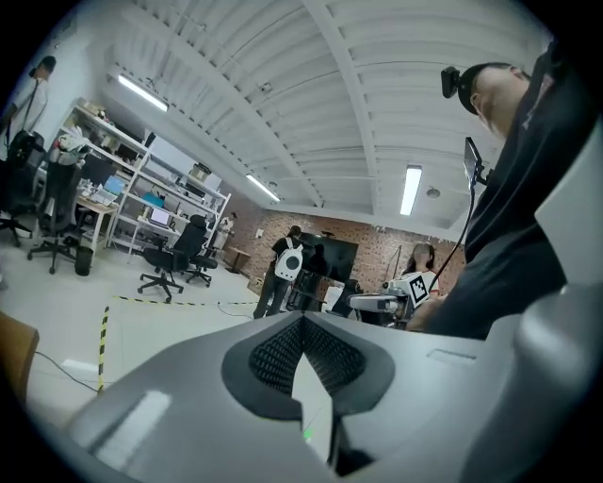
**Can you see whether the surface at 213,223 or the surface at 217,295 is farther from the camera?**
the surface at 213,223

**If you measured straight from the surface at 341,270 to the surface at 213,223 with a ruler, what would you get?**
about 2.99 m

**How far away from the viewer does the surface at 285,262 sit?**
about 1.80 m

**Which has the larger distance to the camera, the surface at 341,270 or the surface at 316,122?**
the surface at 341,270

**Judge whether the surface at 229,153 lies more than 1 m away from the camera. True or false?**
true

